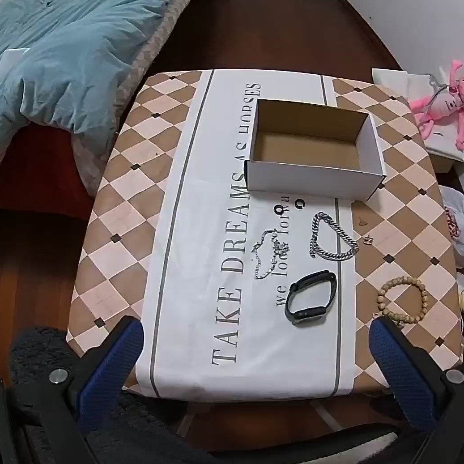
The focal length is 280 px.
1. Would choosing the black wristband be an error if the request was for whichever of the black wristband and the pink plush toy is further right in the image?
Yes
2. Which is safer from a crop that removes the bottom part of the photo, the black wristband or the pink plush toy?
The pink plush toy
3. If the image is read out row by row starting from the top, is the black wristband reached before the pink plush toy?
No
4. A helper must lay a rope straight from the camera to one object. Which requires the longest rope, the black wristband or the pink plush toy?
The pink plush toy
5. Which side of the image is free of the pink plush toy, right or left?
Left
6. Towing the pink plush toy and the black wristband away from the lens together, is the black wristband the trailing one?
Yes
